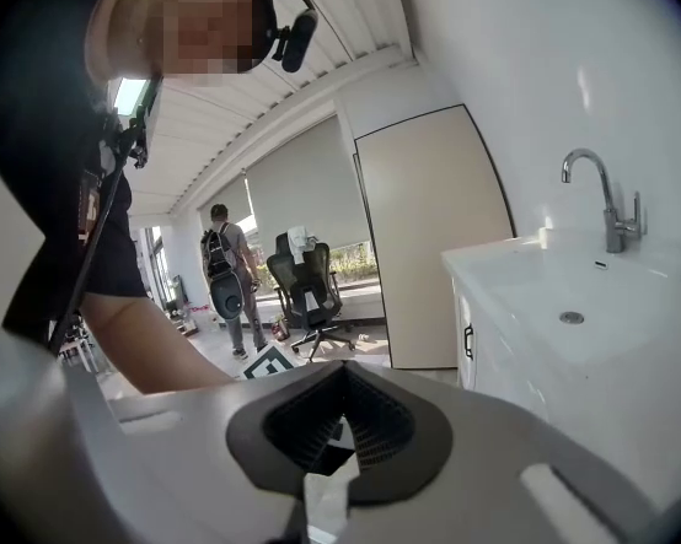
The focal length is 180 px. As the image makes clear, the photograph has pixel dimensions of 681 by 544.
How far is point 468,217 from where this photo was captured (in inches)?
38.63

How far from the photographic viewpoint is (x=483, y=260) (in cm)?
53.1

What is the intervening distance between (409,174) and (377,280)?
131.6 cm

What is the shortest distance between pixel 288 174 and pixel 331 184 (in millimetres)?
695

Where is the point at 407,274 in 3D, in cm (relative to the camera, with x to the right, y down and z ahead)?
(44.1, 1.7, 118.2)

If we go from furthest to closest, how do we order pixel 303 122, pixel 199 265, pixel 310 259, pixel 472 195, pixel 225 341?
1. pixel 199 265
2. pixel 225 341
3. pixel 303 122
4. pixel 310 259
5. pixel 472 195

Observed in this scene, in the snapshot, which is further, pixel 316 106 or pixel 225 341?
pixel 225 341

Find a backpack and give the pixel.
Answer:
[223, 267]

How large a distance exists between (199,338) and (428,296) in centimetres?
403.2

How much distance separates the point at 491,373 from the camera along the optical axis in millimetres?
322

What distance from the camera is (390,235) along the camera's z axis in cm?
123.2

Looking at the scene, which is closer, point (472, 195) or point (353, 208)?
point (472, 195)

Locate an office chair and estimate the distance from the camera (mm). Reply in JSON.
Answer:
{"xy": [309, 290], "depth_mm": 1556}

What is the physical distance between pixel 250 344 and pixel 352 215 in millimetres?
2193

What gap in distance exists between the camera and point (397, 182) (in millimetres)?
1191

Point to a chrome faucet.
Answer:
[607,202]

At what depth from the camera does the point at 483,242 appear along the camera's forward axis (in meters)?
0.946

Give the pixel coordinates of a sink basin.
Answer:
[572, 317]

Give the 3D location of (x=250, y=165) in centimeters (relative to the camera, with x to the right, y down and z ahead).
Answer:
(-143.8, -168.0, 255.6)

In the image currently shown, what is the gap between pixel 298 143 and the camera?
2160 mm

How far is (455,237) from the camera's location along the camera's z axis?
40.49 inches
